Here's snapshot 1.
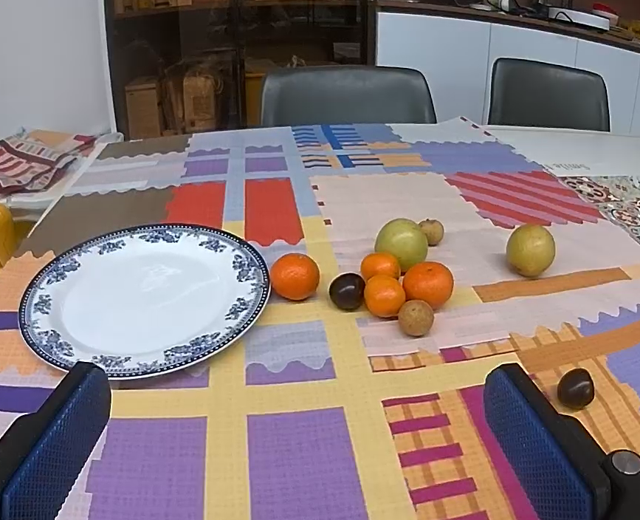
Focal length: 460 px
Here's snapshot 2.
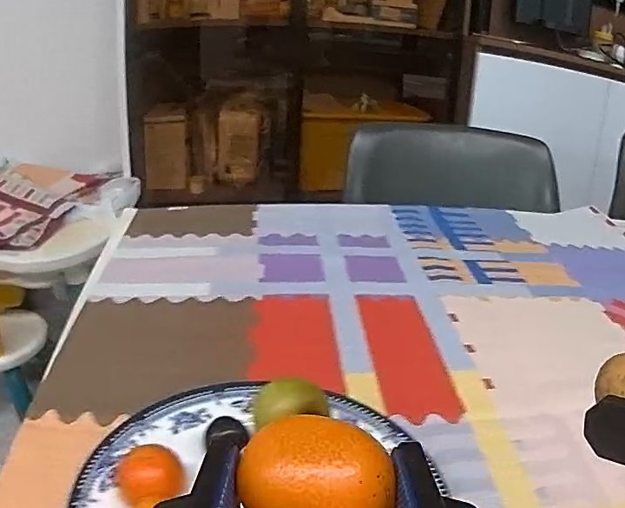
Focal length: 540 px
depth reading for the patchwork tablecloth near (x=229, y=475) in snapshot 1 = 232 mm
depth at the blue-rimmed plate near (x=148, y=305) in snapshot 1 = 354 mm
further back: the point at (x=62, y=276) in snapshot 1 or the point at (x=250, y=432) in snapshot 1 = the point at (x=62, y=276) in snapshot 1
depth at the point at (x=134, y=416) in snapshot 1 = 261 mm
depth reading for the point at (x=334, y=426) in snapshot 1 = 265 mm
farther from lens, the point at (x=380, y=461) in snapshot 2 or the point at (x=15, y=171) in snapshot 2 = the point at (x=15, y=171) in snapshot 2
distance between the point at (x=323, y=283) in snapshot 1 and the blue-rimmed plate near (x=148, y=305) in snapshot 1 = 151 mm
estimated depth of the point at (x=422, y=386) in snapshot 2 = 392 mm
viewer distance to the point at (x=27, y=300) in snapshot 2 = 1311 mm
